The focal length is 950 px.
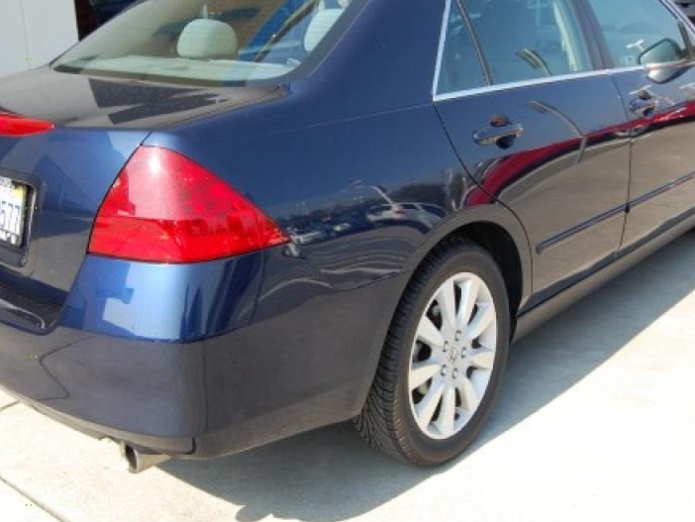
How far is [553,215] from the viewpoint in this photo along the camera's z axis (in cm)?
335

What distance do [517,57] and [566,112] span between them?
0.91 ft

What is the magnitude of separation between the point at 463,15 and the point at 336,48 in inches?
23.9

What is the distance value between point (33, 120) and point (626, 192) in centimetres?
234

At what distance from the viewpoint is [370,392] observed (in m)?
2.79

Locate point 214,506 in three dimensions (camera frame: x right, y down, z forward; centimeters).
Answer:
(-41, 75, 290)

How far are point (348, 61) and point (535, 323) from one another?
130 centimetres

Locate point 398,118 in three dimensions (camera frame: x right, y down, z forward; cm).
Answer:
(15, -41, 272)

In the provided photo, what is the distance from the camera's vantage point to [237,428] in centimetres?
237

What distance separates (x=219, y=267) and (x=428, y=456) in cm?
109

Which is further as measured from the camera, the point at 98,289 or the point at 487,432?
the point at 487,432

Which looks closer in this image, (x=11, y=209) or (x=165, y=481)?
(x=11, y=209)

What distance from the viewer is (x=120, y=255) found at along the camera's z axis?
7.47ft

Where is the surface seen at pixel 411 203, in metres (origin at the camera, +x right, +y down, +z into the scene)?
(0.18, -0.16, 2.68)

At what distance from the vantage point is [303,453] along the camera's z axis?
3.18 m

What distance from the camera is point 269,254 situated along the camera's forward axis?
7.62ft

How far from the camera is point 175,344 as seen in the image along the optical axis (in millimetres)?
2210

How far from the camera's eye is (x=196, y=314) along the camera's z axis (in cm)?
222

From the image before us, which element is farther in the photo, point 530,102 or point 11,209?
point 530,102

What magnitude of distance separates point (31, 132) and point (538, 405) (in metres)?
1.99

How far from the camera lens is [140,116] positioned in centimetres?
244

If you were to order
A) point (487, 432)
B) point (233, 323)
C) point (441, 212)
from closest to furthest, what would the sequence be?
point (233, 323) → point (441, 212) → point (487, 432)

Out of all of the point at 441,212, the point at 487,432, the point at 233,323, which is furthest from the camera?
the point at 487,432
